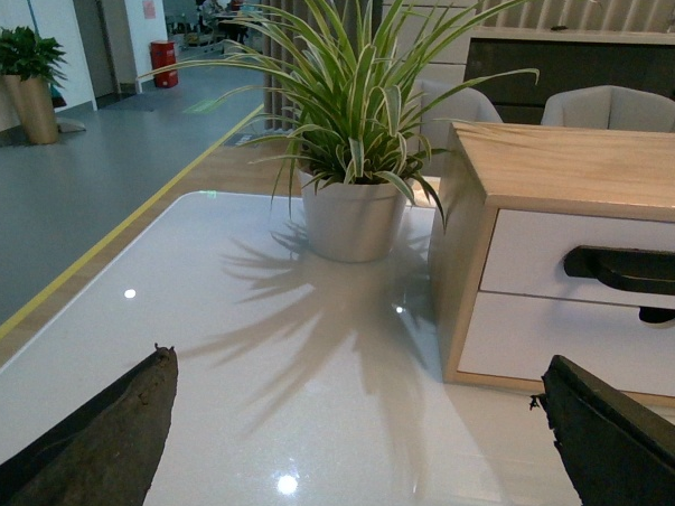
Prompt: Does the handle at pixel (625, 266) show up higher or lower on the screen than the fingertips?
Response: In the picture, the handle at pixel (625, 266) appears higher than the fingertips.

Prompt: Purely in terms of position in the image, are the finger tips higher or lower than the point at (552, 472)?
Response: In the image, the finger tips appear higher than the point at (552, 472).

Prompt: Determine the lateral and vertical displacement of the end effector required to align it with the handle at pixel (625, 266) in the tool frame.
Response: In the gripper frame, pointing the fingers straight at the handle at pixel (625, 266) calls for a shift of 0.233 m to the right and 0.100 m down.

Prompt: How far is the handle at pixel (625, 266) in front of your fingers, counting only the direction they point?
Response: The forward distance from the fingertips along the gripper's pointing direction to the handle at pixel (625, 266) is 0.224 m.

